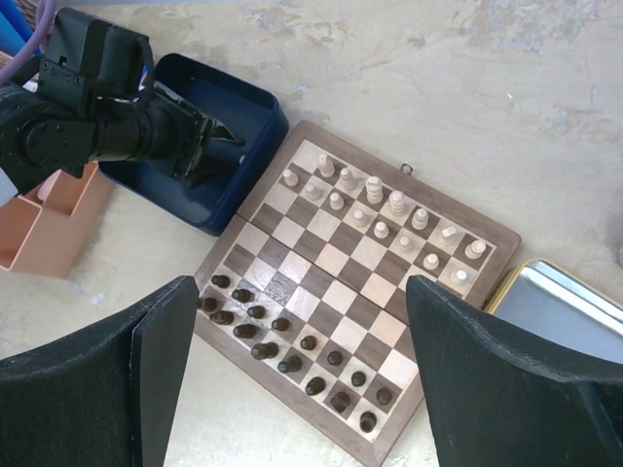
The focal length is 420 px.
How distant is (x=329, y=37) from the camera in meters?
0.575

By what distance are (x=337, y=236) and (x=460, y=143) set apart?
0.188 m

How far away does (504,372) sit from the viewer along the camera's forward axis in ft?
0.251

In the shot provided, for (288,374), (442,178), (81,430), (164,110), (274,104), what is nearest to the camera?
(81,430)

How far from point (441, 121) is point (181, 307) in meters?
0.465

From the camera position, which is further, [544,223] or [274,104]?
[274,104]

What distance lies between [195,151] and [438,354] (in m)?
0.386

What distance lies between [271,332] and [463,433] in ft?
1.285

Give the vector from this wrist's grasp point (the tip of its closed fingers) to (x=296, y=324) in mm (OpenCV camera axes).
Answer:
(-13, 84, 321)

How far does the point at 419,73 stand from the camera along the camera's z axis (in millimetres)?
539

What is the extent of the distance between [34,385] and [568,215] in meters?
0.522

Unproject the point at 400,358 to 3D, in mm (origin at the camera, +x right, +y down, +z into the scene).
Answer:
(93, 131, 442)

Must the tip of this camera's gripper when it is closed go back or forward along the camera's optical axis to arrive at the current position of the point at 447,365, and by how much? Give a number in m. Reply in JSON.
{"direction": "back", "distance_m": 0.043}

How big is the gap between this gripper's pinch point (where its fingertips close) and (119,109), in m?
0.296

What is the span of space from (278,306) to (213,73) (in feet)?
1.028

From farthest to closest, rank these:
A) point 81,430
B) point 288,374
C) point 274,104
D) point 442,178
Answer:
point 274,104, point 442,178, point 288,374, point 81,430

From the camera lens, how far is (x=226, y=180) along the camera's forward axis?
0.550 metres

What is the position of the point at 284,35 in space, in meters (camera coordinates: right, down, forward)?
(-0.038, -0.275, 0.590)

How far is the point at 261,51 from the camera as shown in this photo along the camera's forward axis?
1.939 ft

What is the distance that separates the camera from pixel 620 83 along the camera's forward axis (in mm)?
490

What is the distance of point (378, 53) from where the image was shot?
1.824ft

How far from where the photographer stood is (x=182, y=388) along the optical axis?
0.504 m

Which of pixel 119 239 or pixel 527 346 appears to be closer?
pixel 527 346

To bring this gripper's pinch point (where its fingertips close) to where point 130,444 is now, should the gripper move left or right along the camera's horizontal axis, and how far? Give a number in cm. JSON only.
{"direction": "left", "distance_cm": 3.6}

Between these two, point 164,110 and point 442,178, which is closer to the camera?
point 164,110

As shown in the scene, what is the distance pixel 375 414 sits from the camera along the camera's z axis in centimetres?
43.4

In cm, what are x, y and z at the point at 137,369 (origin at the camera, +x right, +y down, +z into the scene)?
(-4.0, 3.1, 9.6)
